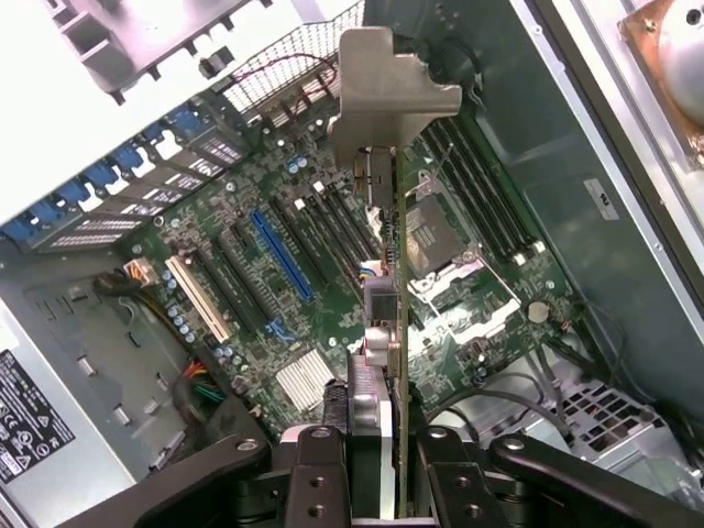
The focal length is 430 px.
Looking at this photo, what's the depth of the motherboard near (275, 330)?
386 mm

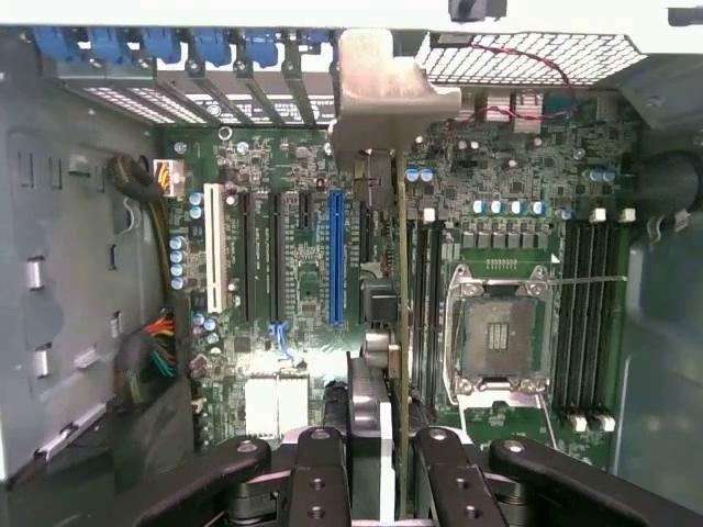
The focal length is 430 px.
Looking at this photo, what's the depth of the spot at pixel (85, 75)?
180 mm

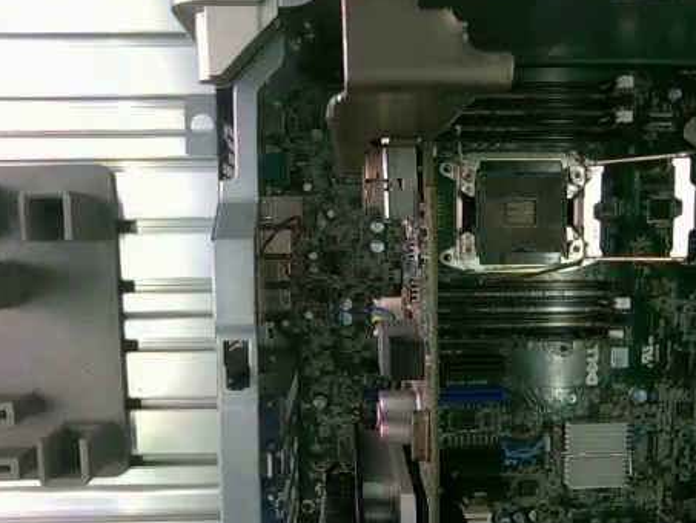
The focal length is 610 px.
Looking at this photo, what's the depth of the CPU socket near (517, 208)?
384 mm

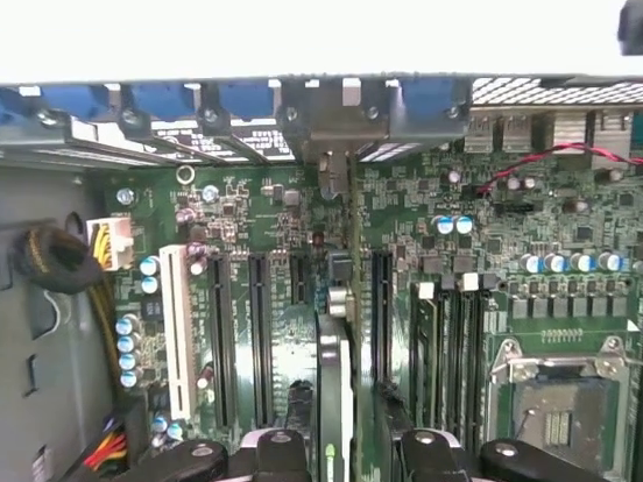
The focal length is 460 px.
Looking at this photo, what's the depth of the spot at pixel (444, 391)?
237 mm

